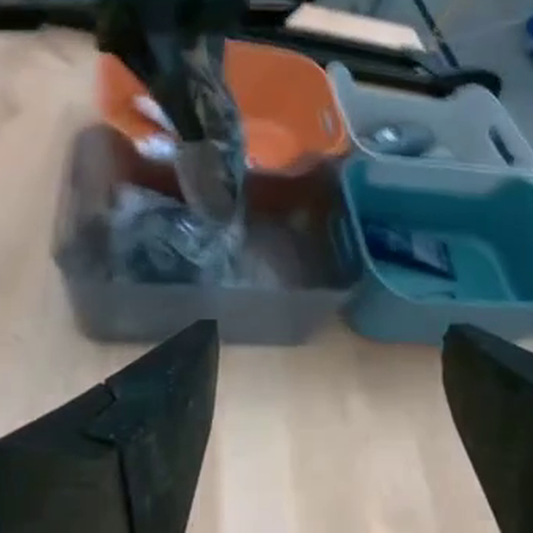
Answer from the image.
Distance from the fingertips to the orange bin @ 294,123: 43.0 cm.
